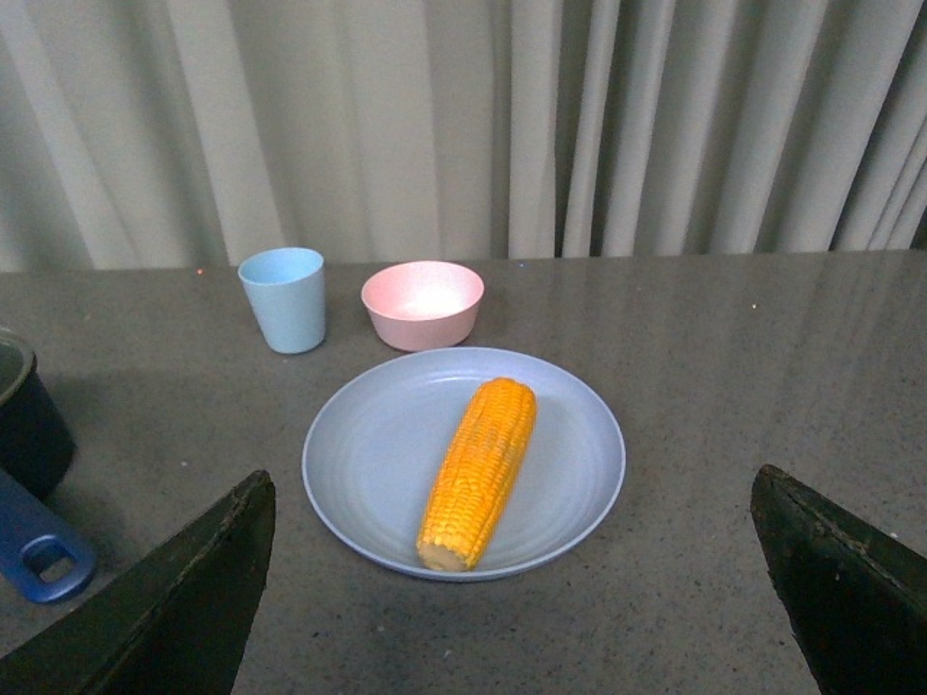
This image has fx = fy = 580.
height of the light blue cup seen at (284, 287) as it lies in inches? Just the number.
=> 3.1
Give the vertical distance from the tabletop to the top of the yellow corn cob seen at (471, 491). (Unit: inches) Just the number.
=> 2.0
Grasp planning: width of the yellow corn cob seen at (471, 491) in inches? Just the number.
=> 1.8
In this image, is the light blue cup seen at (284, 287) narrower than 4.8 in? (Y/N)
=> Y.
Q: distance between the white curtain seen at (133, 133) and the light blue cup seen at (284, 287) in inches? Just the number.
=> 11.7
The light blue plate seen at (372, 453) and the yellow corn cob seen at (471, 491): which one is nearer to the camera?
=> yellow corn cob
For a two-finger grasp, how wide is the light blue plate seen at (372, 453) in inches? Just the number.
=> 8.4
